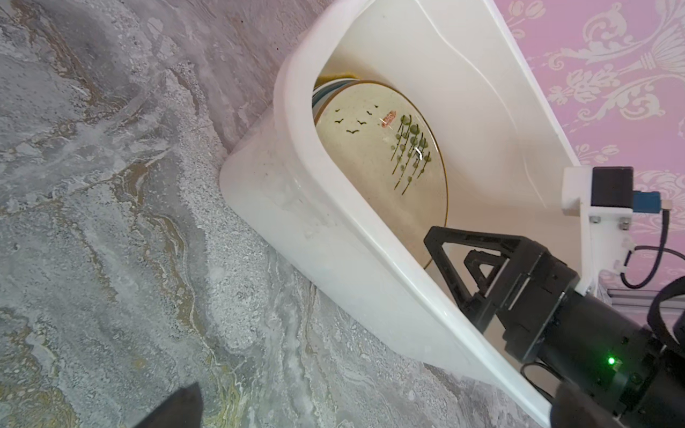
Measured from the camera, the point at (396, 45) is 33.9cm away.
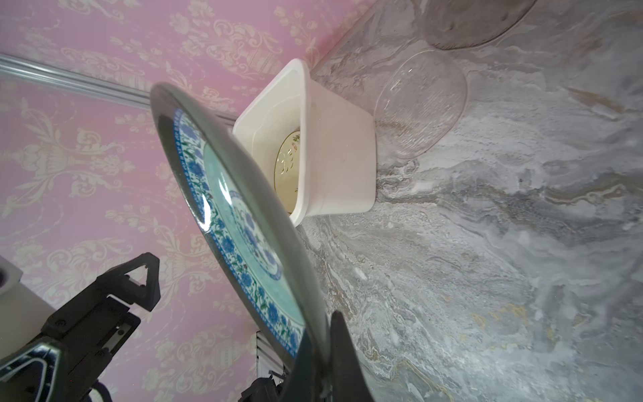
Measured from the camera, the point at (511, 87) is 27.1cm away.
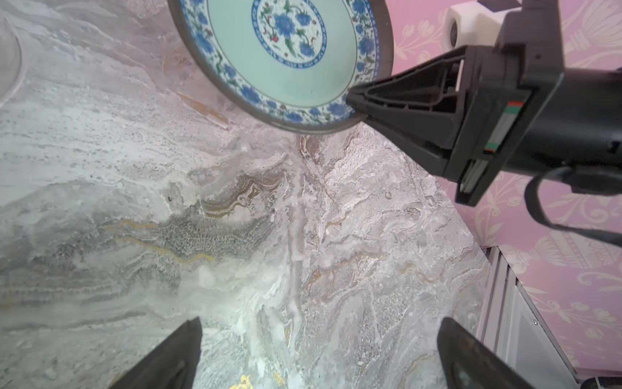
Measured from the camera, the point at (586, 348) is 44.6cm away.
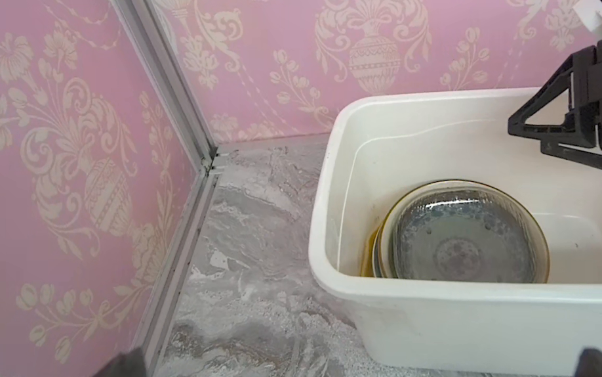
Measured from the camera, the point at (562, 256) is 50.7cm away.
